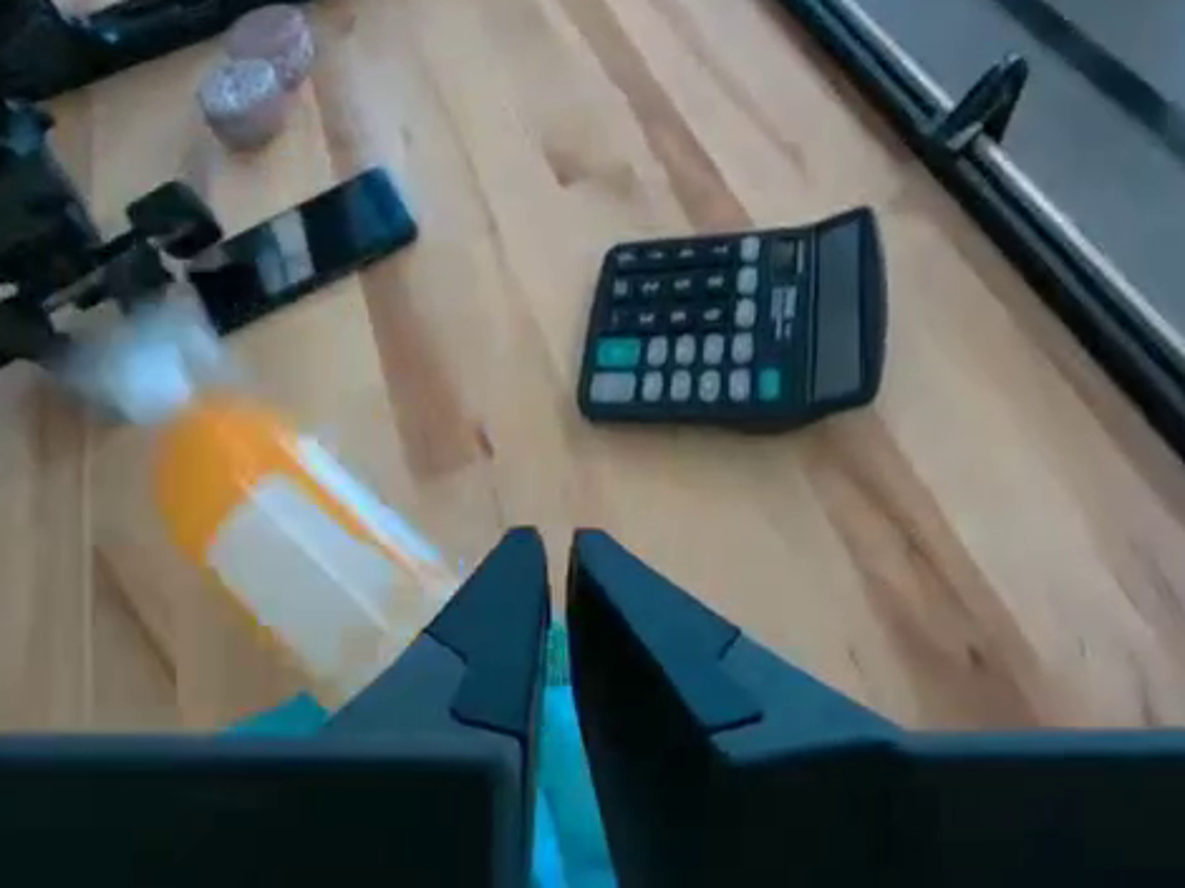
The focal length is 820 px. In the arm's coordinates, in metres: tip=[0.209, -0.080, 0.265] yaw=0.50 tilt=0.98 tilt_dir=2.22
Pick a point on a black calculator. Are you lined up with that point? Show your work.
Black calculator: at (737, 319)
Spot straight below the gripper: (668, 856)
Offset right in the image: about 0.064 m
Offset up in the image: about 0.234 m
Image right, in the arm's axes = (cos(yaw), sin(yaw)) = (cos(0.50), sin(0.50)) = (0.878, 0.479)
Image up, in the arm's axes = (-sin(yaw), cos(yaw)) = (-0.479, 0.878)
Move = offset right * image right + offset up * image up = 0.064 * (0.878, 0.479) + 0.234 * (-0.479, 0.878) = (-0.056, 0.236) m
New position = tip + move = (0.209, -0.080) + (-0.056, 0.236) = (0.153, 0.156) m
Length of the move = sqrt((-0.056)^2 + 0.236^2) = 0.243 m
Lined up (within 0.02 m)? 0.243 >= 0.02, so no
